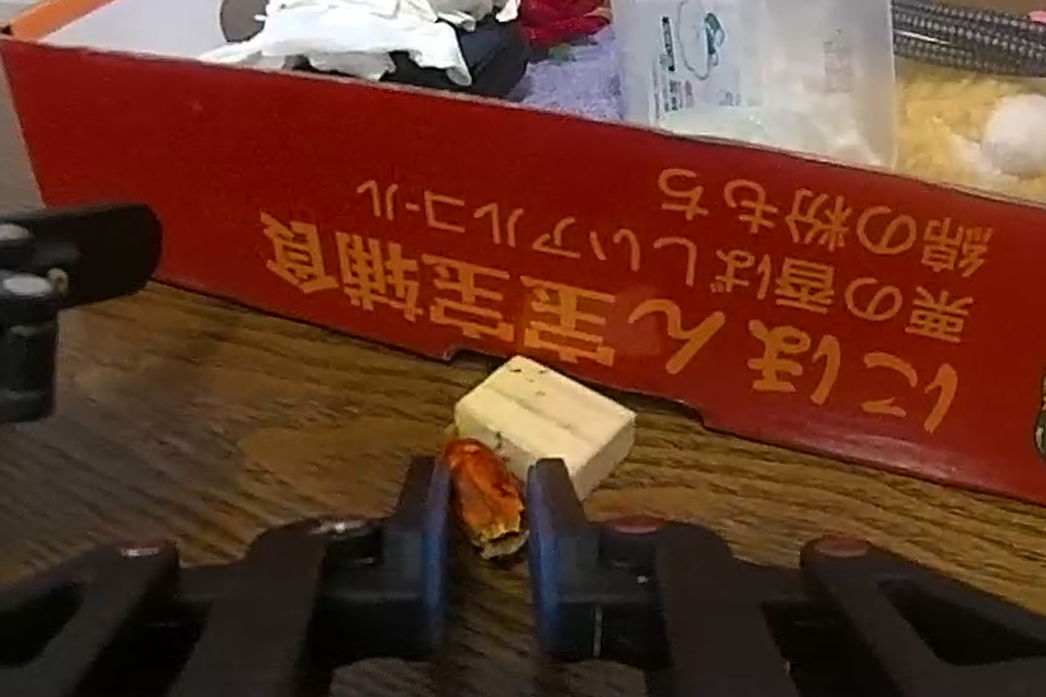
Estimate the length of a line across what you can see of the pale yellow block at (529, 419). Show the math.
Real size ≈ 3.4 cm
Opposite edges: (472, 389), (617, 466)
Size in pixels = √((617 − 472)² + (466 − 389)²) = 164 px
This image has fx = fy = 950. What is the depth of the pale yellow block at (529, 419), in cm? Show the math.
Distance = focal length × real size ÷ size in pixels = 950 × 3.4 ÷ 164 = 19.7 cm
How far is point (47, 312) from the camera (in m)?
0.118
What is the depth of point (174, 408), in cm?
21.6
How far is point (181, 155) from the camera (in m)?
0.217
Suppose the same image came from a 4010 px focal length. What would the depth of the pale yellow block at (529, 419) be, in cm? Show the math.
Distance = focal length × real size ÷ size in pixels = 4010 × 3.4 ÷ 164 = 83.1 cm
